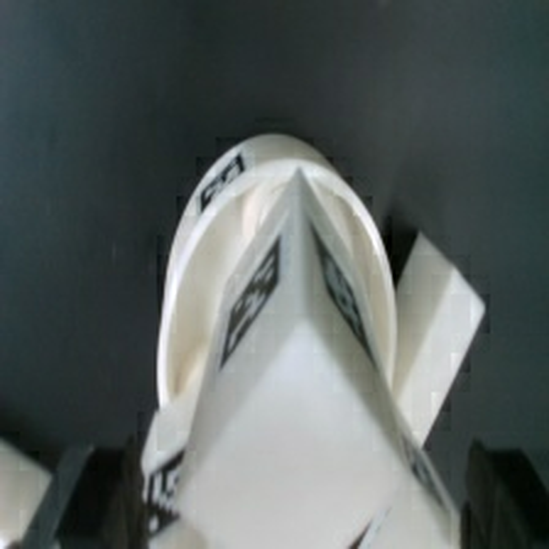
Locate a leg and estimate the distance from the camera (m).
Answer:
[295, 393], 0.070 m

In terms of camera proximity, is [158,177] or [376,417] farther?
[158,177]

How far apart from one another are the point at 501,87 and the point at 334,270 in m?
0.13

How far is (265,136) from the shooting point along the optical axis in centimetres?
17.0

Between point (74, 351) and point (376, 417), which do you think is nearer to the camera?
point (376, 417)

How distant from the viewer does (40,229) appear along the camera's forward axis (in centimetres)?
16.1

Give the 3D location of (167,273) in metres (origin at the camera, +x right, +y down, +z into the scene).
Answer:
(-0.049, 0.001, 0.172)

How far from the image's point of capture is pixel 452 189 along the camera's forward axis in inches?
7.65

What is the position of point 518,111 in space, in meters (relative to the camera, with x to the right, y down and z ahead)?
(0.119, -0.044, 0.193)

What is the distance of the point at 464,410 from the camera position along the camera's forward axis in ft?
0.73

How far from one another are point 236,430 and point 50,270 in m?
0.13

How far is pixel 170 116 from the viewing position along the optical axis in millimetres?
162

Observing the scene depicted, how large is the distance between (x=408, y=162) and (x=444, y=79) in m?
0.03

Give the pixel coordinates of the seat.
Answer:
(221,270)

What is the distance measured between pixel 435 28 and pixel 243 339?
13.8 centimetres

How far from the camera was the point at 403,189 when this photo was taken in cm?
18.9

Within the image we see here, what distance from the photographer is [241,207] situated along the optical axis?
166mm

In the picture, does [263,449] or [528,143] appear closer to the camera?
[263,449]

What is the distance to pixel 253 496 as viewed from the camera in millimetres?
76
